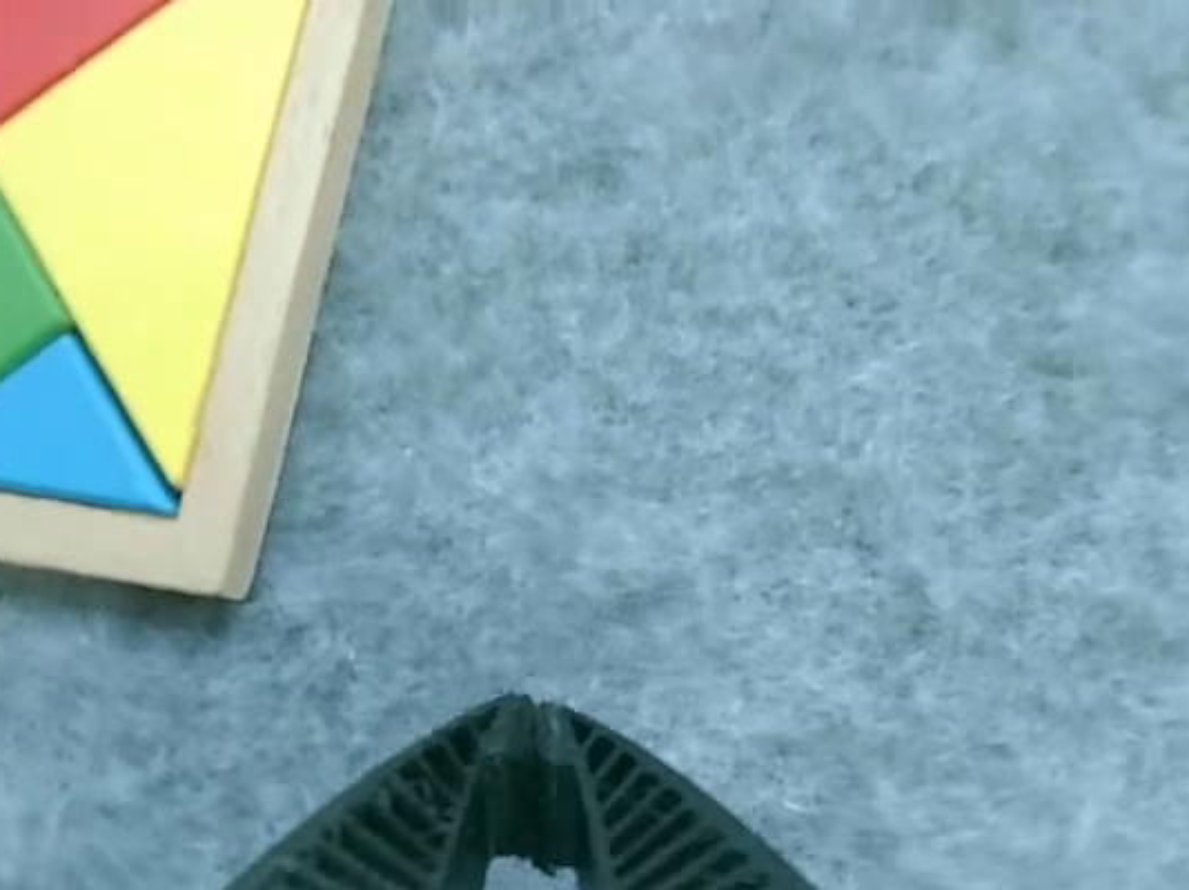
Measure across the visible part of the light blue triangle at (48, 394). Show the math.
Actual size ≈ 2.3 cm
Edges: (33, 492), (57, 338)
Size in the image = √((57 − 33)² + (492 − 338)²) = 156 px
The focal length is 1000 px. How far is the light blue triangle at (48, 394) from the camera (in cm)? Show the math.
Distance from the camera = focal length × actual size ÷ size in the image = 1000 × 2.3 ÷ 156 = 14.7 cm
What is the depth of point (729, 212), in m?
0.149
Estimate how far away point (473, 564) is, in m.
0.146
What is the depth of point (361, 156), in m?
0.160
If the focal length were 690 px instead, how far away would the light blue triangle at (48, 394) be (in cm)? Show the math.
Distance from the camera = focal length × actual size ÷ size in the image = 690 × 2.3 ÷ 156 = 10.2 cm
